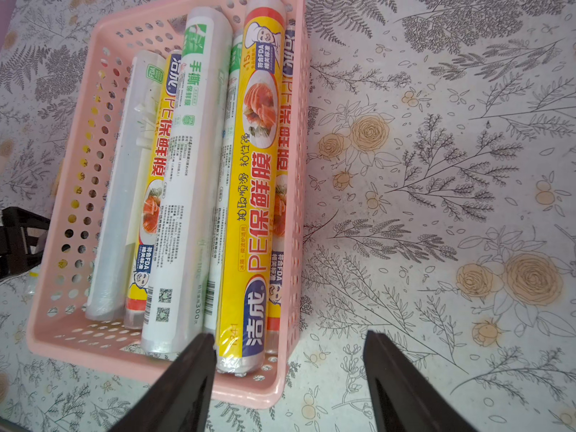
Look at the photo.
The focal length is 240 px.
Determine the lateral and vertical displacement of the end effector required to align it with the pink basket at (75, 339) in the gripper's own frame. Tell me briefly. Move the gripper 205 millimeters left and 116 millimeters down.
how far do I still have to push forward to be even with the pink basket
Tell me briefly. Something like 92 millimeters.
